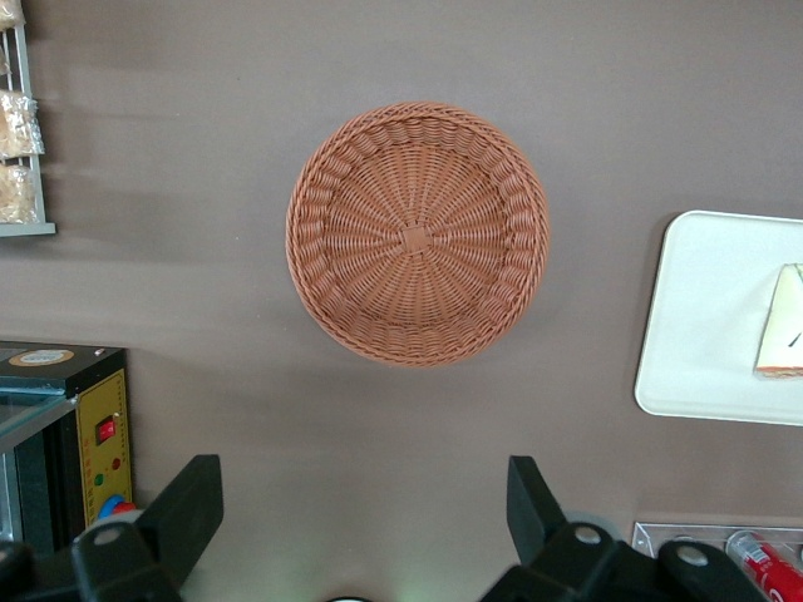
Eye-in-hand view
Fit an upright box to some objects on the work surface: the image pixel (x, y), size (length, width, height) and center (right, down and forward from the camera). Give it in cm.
1. round wicker basket: [418, 233], [28.5, 28.2, 5.5], [1.7, -7.2, 56.9] cm

